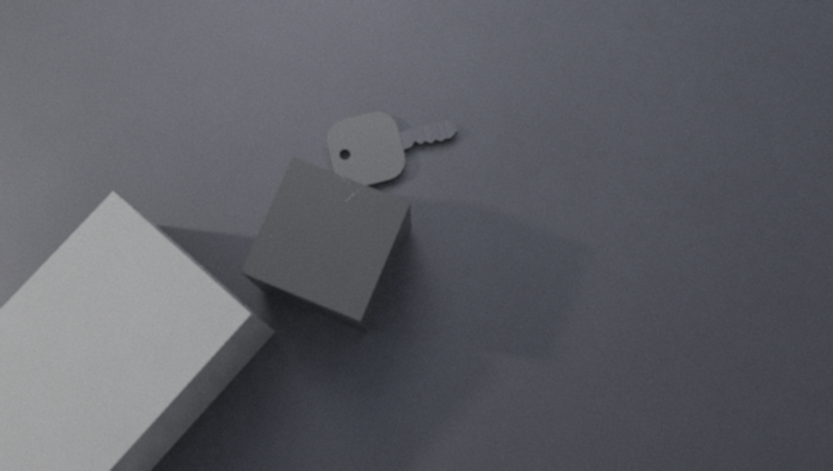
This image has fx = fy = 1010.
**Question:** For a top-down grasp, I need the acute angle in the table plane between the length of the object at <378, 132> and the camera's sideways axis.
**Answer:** 14°.

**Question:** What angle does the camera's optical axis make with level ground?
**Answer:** 79°.

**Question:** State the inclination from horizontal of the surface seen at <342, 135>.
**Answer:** 0°.

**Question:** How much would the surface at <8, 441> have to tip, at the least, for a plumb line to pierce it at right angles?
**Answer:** 0°.

